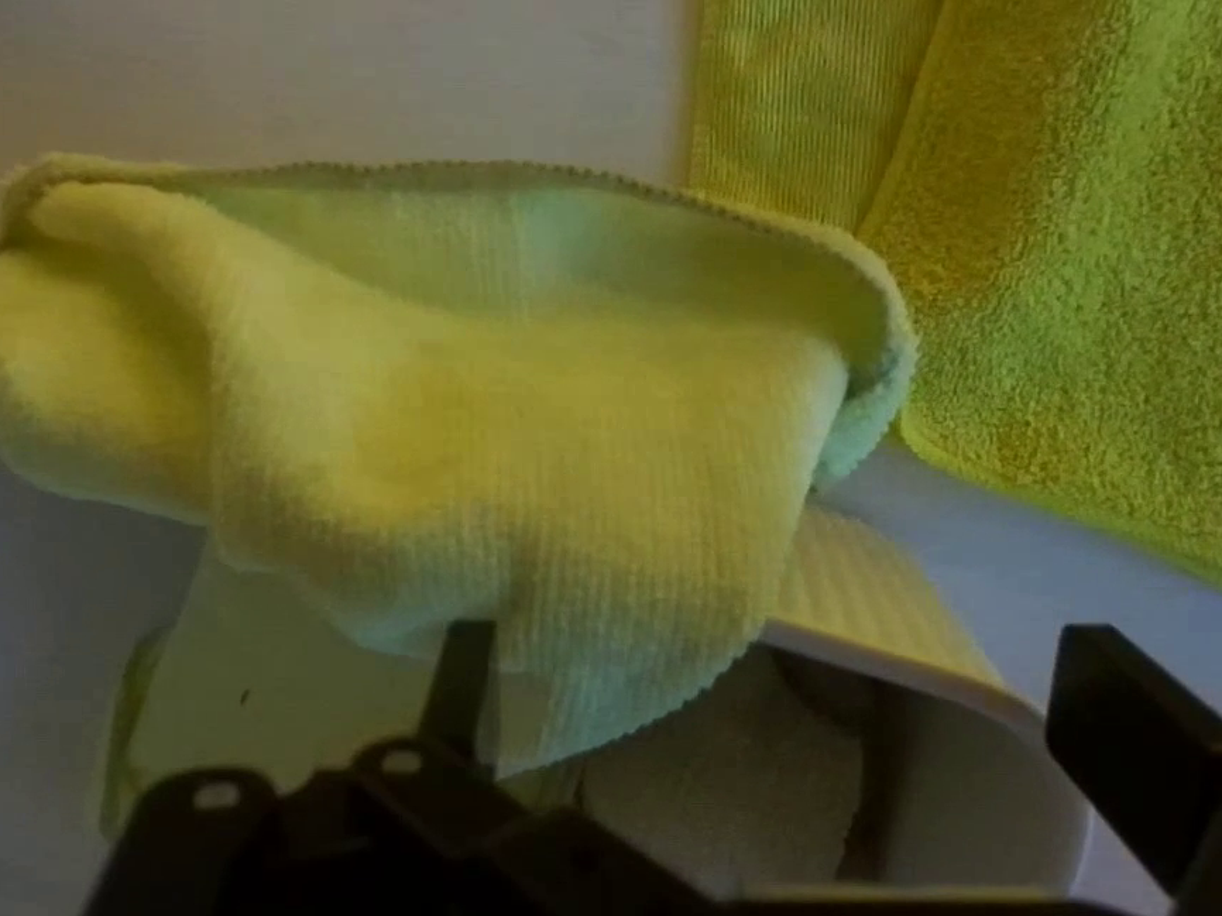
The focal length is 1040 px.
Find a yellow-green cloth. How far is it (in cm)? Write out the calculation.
Pixel: (494, 383)
Edge pixels: (102, 161), (786, 559)
Apparent size = √((786 - 102)² + (559 - 161)²) = 791 px
True size ≈ 14.9 cm
Distance = focal length · true size / apparent size = 1040 · 14.9 / 791 = 19.6 cm
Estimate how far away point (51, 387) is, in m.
0.179
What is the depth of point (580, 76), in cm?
31.2
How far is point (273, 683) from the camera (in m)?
0.336
